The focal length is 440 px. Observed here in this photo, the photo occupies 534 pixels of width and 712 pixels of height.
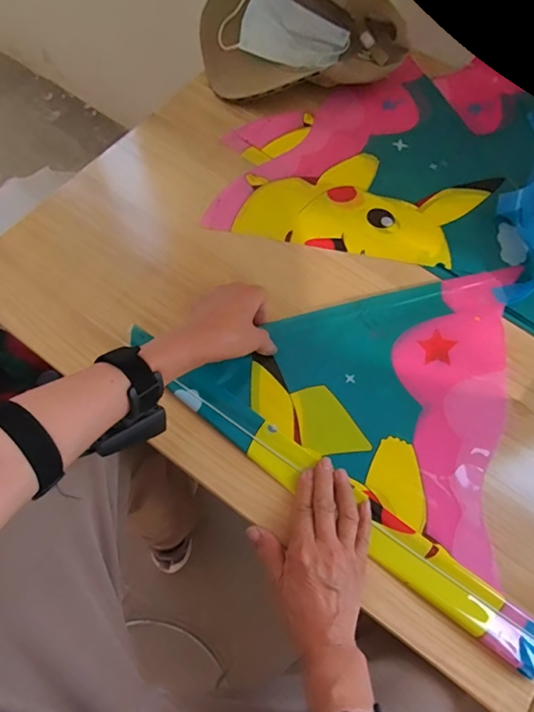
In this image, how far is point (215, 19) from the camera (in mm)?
687

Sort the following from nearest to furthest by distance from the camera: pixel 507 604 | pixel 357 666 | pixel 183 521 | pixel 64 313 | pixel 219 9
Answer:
pixel 357 666, pixel 507 604, pixel 64 313, pixel 219 9, pixel 183 521

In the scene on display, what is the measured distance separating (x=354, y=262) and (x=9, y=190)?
111.3cm

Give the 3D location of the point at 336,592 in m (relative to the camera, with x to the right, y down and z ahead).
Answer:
(0.061, 0.212, 0.379)

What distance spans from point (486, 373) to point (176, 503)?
0.578 meters

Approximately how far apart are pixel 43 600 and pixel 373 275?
0.514m

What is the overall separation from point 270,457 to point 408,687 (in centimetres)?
25.1

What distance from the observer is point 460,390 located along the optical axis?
51.6cm

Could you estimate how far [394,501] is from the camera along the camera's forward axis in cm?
45.7

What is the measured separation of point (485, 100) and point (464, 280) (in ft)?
1.099

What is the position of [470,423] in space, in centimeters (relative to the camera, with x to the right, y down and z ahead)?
(23.1, 7.9, 50.5)

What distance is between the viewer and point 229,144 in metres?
0.651

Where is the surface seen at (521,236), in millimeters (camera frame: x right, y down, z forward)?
(339, -156, 619)

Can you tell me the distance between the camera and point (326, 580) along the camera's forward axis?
1.249 feet

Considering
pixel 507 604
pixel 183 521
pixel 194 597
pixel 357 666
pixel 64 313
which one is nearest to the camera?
pixel 357 666

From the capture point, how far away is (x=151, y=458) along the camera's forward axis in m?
0.557

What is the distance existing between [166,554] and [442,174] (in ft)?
2.556

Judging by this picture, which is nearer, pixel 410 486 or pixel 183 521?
pixel 410 486

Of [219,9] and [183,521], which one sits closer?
[219,9]

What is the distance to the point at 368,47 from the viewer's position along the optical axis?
0.716 meters

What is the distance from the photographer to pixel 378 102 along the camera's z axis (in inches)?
28.32

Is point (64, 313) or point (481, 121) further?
point (481, 121)

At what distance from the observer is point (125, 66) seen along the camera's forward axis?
1.535 meters
